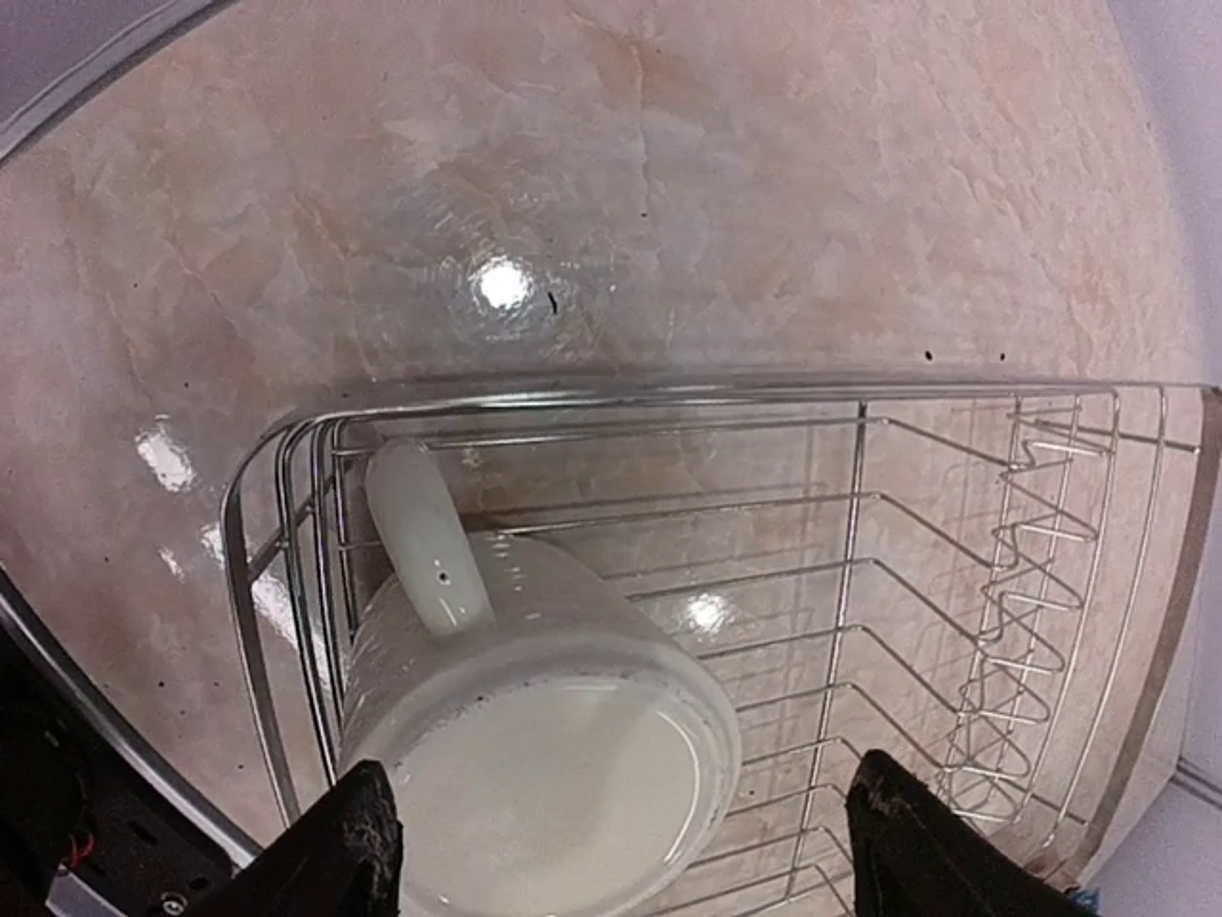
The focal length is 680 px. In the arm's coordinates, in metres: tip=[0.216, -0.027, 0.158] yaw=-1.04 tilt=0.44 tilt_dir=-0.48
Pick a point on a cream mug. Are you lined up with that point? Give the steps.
Cream mug: at (558, 749)
Going straight down, the gripper lands at: (545, 672)
Error right in the image ~ 0.002 m
Error up in the image ~ -0.022 m
Image right, in the arm's axes = (cos(yaw), sin(yaw)) = (cos(-1.04), sin(-1.04)) = (0.506, -0.862)
Image up, in the arm's axes = (-sin(yaw), cos(yaw)) = (0.862, 0.506)
Move = error right * image right + error up * image up = 0.002 * (0.506, -0.862) + (-0.022) * (0.862, 0.506) = (-0.018, -0.013) m
Target = tip + move = (0.216, -0.027) + (-0.018, -0.013) = (0.198, -0.040) m
Length of the move = sqrt((-0.018)**2 + (-0.013)**2) = 0.022 m
Lined up (within 0.02 m)? 0.022 >= 0.02, so no
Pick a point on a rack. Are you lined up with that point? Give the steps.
Rack: at (902, 564)
Going straight down, the gripper lands at: (545, 672)
Error right in the image ~ 0.213 m
Error up in the image ~ -0.056 m, ignoring height (the point only appears above the landing spot because of the viewpoint)
Image right, in the arm's axes = (cos(yaw), sin(yaw)) = (cos(-1.04), sin(-1.04)) = (0.506, -0.862)
Image up, in the arm's axes = (-sin(yaw), cos(yaw)) = (0.862, 0.506)
Move = error right * image right + error up * image up = 0.213 * (0.506, -0.862) + (-0.056) * (0.862, 0.506) = (0.060, -0.212) m
Target = tip + move = (0.216, -0.027) + (0.060, -0.212) = (0.276, -0.239) m
Length of the move = sqrt(0.060**2 + (-0.212)**2) = 0.220 m
Lined up (within 0.02 m)? 0.220 >= 0.02, so no
